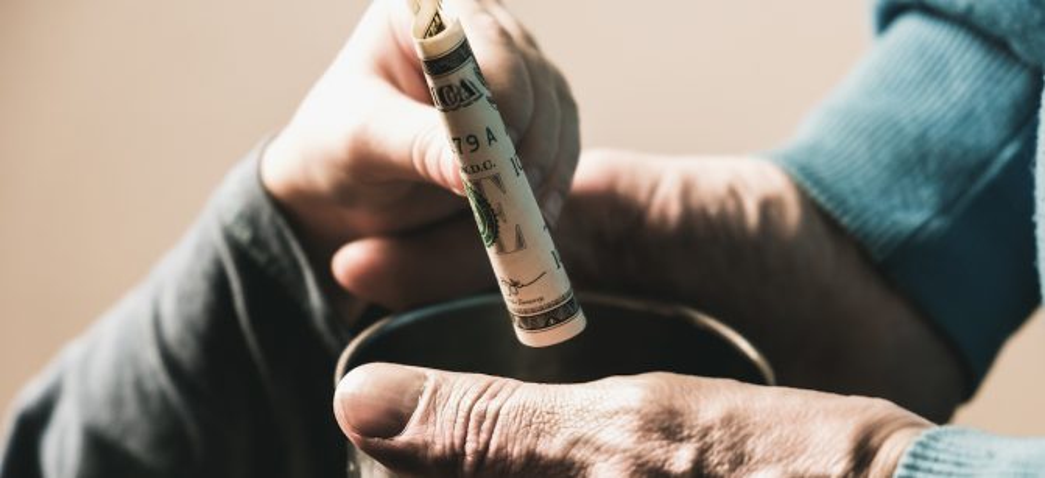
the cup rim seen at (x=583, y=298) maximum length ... 8.7 centimeters.
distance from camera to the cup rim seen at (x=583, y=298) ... 37.8 centimeters.
